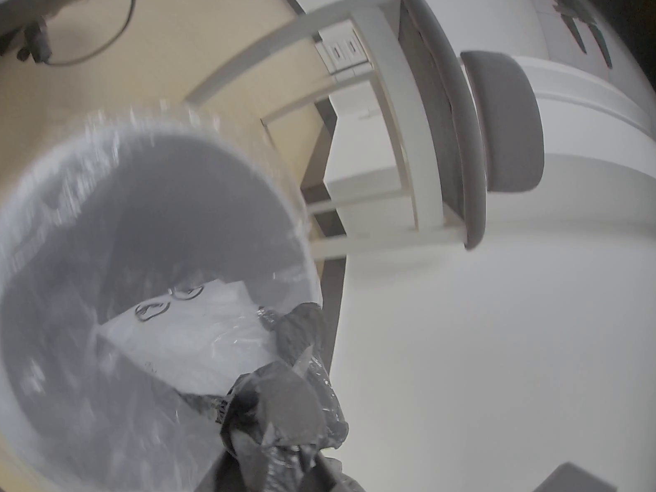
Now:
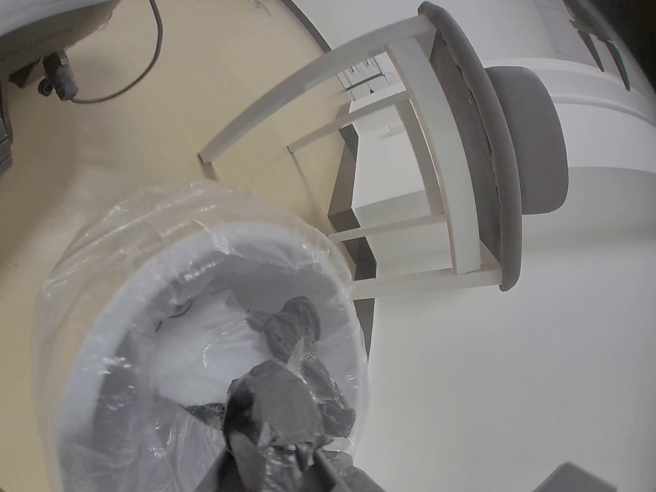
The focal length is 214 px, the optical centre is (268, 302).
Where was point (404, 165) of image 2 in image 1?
[378, 143]
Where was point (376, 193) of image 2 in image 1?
[349, 168]
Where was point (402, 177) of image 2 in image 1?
[375, 153]
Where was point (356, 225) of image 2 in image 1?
[327, 198]
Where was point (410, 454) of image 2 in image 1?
[381, 424]
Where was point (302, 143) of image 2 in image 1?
[275, 116]
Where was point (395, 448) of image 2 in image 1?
[366, 419]
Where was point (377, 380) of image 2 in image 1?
[347, 351]
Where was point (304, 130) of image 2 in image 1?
[279, 105]
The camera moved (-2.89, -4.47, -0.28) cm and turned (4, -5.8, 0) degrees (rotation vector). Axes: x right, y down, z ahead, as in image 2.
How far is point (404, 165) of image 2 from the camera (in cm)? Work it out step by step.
Same point in image 1: (378, 143)
Lens distortion: too large to triangulate
Depth ≈ 64.9 cm
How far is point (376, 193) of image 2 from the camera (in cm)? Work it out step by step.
Same point in image 1: (349, 168)
Lens distortion: too large to triangulate
Depth ≈ 65.9 cm
